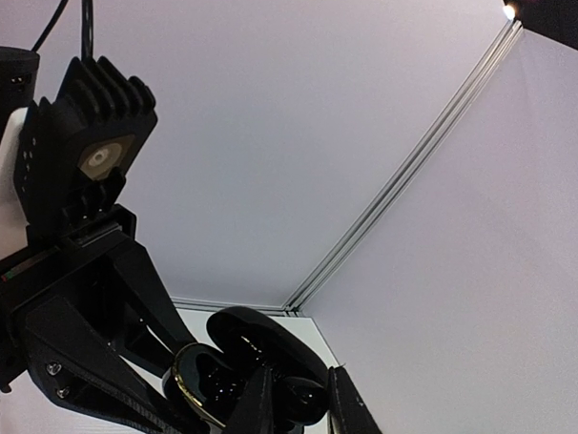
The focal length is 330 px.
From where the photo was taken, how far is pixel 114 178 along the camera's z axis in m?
0.092

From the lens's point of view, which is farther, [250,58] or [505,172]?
[505,172]

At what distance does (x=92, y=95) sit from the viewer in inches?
2.47

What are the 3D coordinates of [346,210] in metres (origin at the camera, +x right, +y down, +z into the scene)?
(0.131, -0.015, 0.732)

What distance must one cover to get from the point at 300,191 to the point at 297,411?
56.3 cm

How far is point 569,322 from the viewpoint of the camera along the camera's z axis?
1.320ft

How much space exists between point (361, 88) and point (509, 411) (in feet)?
2.178

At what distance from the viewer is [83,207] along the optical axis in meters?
0.087

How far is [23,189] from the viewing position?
0.074m

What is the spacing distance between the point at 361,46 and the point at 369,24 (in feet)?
0.134

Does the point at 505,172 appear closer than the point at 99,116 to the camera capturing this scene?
No

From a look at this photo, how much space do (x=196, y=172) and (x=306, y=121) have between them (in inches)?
7.96

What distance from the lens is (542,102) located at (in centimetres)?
50.7

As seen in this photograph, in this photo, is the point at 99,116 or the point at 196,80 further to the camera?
the point at 196,80

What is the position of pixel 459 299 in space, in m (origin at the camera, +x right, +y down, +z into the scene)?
(0.339, 0.165, 0.575)

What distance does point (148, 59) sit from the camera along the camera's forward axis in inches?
14.42

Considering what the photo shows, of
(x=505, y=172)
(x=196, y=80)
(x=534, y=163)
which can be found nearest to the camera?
(x=196, y=80)

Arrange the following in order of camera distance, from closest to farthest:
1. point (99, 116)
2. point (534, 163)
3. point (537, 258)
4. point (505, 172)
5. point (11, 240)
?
point (99, 116) < point (11, 240) < point (537, 258) < point (534, 163) < point (505, 172)

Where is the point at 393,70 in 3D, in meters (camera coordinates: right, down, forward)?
(0.192, -0.271, 0.538)

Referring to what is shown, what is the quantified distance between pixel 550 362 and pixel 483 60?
65.2 centimetres

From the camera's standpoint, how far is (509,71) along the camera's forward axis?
0.570 meters

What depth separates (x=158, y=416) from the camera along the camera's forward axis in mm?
88

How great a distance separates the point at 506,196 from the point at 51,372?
700 mm
